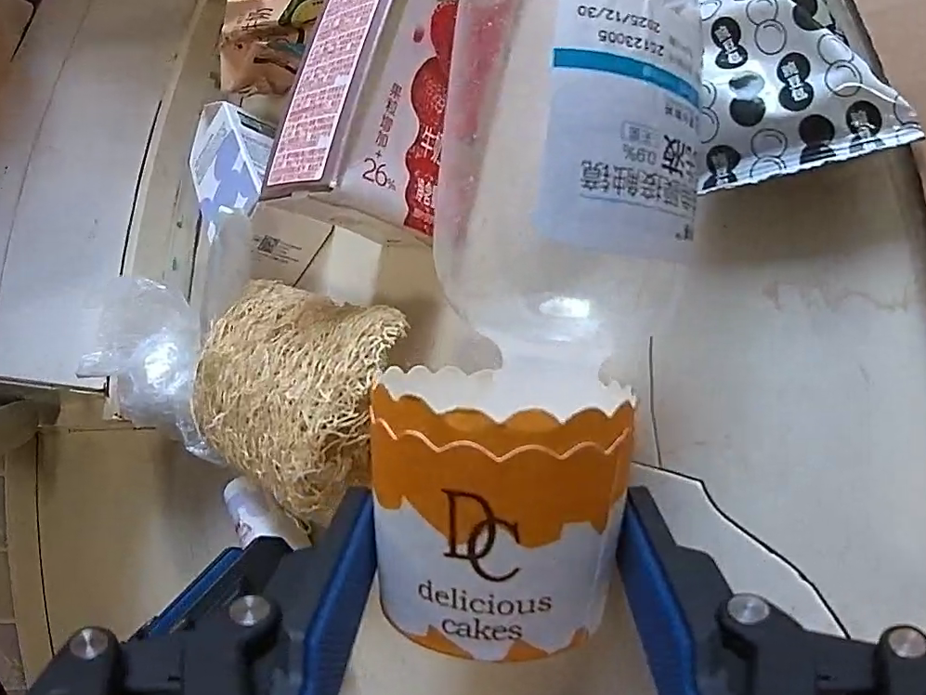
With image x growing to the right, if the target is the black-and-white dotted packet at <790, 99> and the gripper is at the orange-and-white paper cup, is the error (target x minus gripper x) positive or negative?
Positive
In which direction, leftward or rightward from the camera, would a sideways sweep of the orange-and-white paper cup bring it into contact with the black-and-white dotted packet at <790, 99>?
Rightward
